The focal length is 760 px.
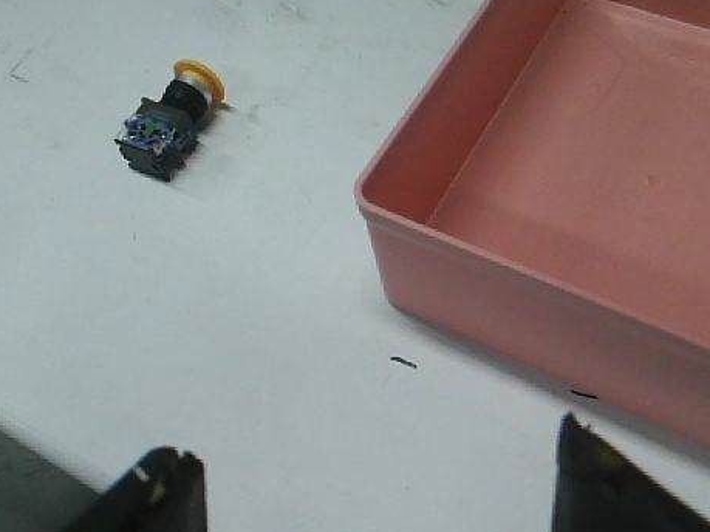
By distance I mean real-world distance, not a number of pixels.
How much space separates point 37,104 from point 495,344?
1.207 feet

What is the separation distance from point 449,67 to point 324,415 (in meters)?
0.20

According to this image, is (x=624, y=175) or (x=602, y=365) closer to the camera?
(x=602, y=365)

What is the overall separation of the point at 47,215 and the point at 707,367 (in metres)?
0.40

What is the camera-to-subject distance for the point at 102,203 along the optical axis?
0.50 metres

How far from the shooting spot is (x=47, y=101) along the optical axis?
0.55 meters

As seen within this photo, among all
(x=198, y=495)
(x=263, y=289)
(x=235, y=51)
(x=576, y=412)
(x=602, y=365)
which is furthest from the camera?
(x=235, y=51)

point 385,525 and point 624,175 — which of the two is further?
point 624,175

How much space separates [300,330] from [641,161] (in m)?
0.24

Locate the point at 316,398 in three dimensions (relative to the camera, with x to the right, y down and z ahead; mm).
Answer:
(-21, 72, 414)

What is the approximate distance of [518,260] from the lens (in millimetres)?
450

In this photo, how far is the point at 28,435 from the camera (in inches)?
16.37

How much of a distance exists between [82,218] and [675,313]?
14.31 inches

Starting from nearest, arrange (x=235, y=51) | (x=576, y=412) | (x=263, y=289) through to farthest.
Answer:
(x=576, y=412) < (x=263, y=289) < (x=235, y=51)

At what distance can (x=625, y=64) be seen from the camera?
531mm

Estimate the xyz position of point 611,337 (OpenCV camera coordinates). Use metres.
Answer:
(0.115, 0.032, 0.340)

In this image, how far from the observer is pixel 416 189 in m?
0.43

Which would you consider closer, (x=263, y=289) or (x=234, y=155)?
(x=263, y=289)

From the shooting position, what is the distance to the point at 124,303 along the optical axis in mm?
456

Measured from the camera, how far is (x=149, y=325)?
0.45 m

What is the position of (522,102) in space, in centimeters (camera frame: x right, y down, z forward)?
(11.3, -11.0, 51.7)

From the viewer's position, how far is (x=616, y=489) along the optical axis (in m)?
0.09

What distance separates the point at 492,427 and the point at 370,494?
7.3 cm
